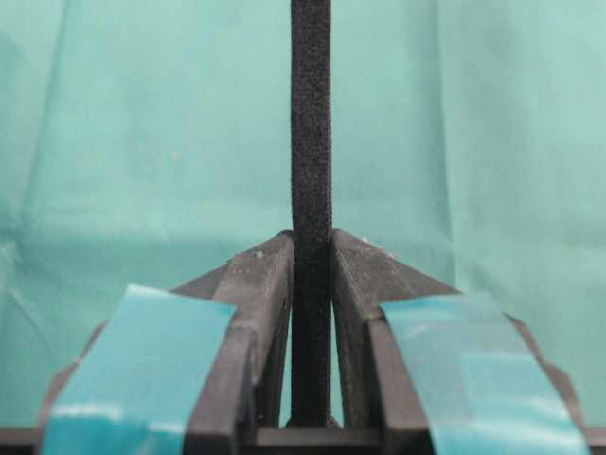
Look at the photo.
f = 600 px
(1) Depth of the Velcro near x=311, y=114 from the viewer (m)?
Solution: Depth: 0.141 m.
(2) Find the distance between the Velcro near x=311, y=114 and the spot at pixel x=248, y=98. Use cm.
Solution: They're about 22.0 cm apart.
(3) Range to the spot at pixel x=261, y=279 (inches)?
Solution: Around 4.1 in.
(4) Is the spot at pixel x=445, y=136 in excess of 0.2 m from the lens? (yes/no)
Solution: Yes.
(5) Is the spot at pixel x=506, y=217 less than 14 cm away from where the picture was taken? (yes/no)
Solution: No.
